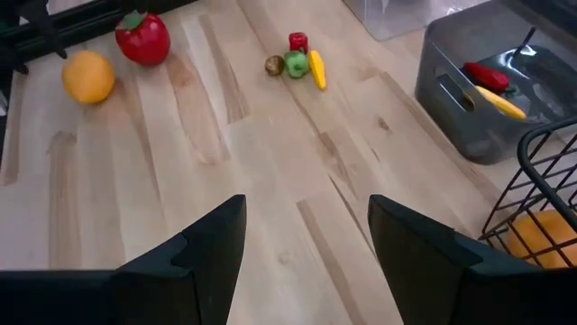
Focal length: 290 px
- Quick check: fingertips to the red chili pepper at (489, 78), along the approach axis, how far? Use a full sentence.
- The forward offset of the red chili pepper at (489, 78) from the gripper's fingertips along the gripper's pointing direction is 9.6 inches.
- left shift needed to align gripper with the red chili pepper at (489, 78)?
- No
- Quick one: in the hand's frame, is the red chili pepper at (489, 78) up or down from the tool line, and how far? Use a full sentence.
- The up/down offset of the red chili pepper at (489, 78) from the tool axis, in gripper coordinates, is 1.1 inches up.
